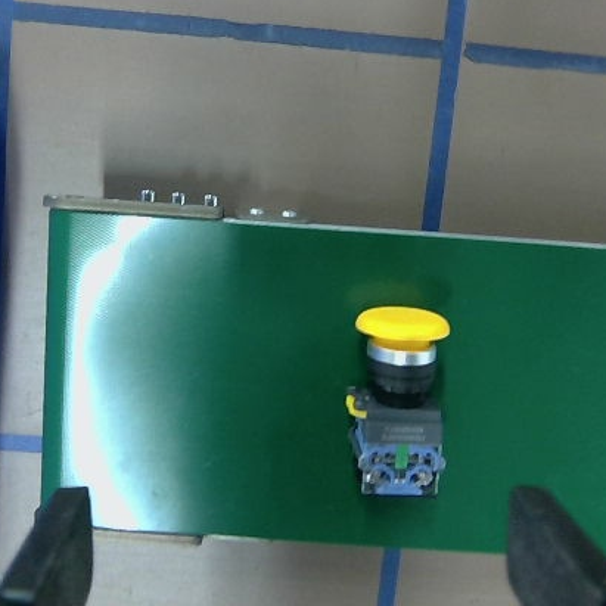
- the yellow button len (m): 0.04
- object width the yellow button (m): 0.02
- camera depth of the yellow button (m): 0.30
